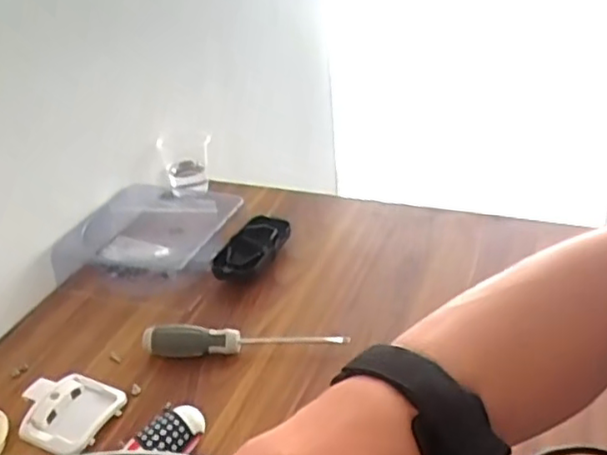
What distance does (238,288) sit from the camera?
0.689 meters

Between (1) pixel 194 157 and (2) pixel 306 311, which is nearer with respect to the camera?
(2) pixel 306 311

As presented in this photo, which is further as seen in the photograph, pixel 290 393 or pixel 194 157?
pixel 194 157

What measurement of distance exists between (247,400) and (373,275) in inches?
9.18

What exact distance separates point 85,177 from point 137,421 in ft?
1.114

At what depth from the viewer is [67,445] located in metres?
0.513

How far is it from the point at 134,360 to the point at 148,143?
37.3 cm

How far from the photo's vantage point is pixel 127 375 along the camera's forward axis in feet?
1.921

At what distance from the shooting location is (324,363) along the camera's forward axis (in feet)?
1.896

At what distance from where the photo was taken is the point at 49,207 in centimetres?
73.5

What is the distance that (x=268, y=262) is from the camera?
737 millimetres

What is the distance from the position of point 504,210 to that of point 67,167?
1.093 meters

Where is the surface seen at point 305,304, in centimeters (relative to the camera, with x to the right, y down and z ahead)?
(0.2, 7.6, 63.5)

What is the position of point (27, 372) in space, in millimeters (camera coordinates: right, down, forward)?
(-262, 138, 608)

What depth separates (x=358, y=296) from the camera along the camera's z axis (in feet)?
2.331

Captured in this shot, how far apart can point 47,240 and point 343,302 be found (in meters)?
0.344

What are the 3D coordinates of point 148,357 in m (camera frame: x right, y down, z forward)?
(-0.145, 0.122, 0.600)

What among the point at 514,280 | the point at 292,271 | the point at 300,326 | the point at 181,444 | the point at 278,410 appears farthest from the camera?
the point at 292,271

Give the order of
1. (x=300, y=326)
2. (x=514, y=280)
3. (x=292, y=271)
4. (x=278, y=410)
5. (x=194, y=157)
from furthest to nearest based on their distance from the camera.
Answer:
(x=194, y=157), (x=292, y=271), (x=300, y=326), (x=278, y=410), (x=514, y=280)

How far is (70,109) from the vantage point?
887 millimetres

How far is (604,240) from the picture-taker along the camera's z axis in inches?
12.57

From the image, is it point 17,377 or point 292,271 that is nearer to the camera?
point 17,377

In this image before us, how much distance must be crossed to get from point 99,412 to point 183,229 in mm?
311
